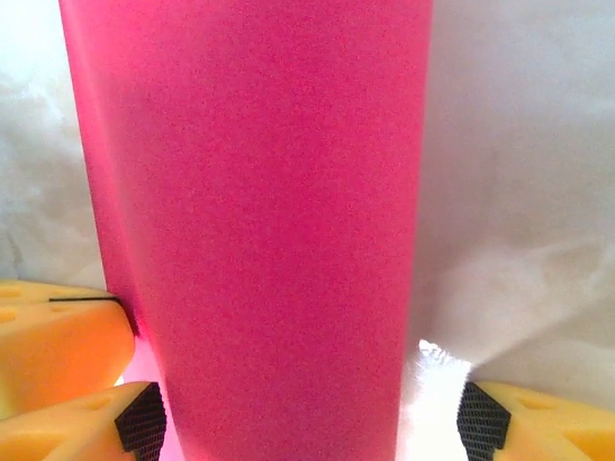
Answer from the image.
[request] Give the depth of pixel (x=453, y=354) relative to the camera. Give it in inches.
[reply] Pixel (x=453, y=354) sits about 3.5in away.
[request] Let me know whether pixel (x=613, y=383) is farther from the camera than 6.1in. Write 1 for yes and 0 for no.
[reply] 0
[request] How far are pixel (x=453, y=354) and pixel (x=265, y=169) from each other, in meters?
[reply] 0.053m
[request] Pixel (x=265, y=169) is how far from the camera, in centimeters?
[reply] 7.6cm from the camera.
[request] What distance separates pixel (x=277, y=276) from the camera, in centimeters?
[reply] Approximately 8.2cm.
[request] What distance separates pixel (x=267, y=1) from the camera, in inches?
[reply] It's 2.6in away.
